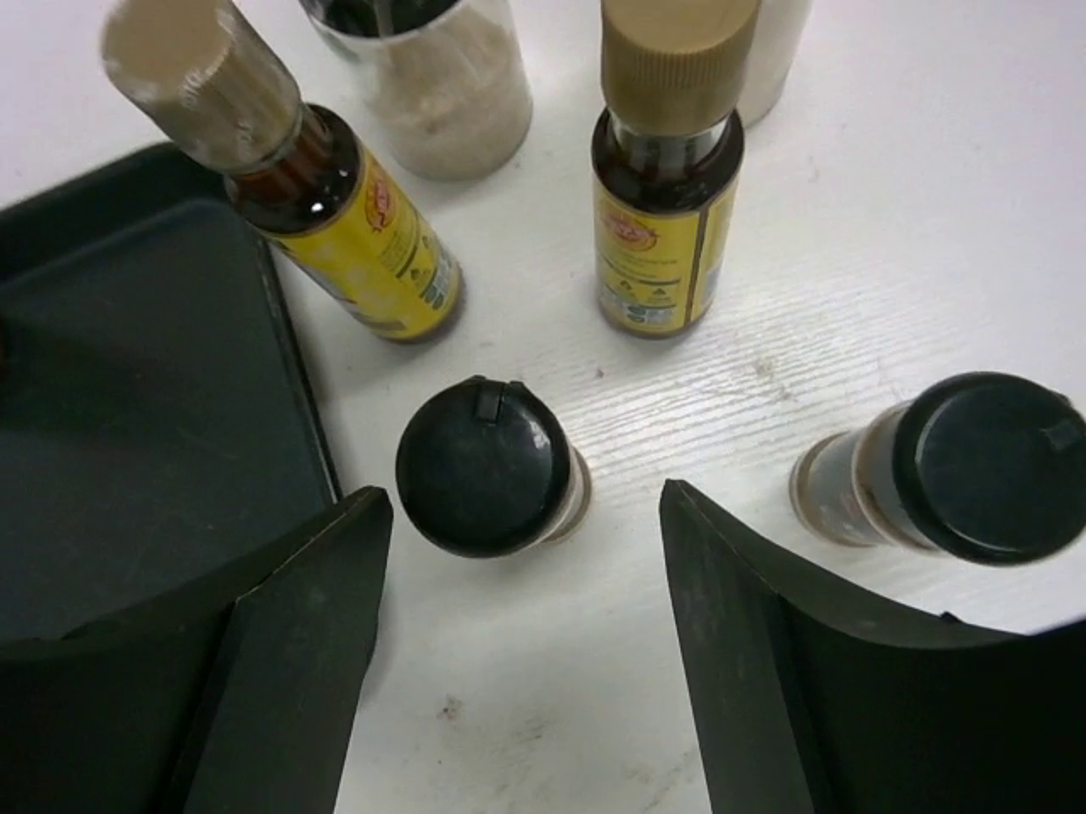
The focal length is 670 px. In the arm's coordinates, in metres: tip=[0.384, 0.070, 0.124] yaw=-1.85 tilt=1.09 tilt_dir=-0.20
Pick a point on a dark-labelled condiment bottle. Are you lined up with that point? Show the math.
Dark-labelled condiment bottle: at (492, 479)
Spot straight below the gripper: (524, 499)
Error right in the image: about -0.006 m
Error up in the image: about 0.004 m
Image right, in the arm's axes = (cos(yaw), sin(yaw)) = (cos(-1.85), sin(-1.85)) = (-0.276, -0.961)
Image up, in the arm's axes = (-sin(yaw), cos(yaw)) = (0.961, -0.276)
Move = error right * image right + error up * image up = -0.006 * (-0.276, -0.961) + 0.004 * (0.961, -0.276) = (0.005, 0.005) m
Target = tip + move = (0.384, 0.070) + (0.005, 0.005) = (0.389, 0.075) m
Distance to move = sqrt(0.005^2 + 0.005^2) = 0.007 m
Lined up (within 0.02 m)? 0.007 < 0.02, so yes
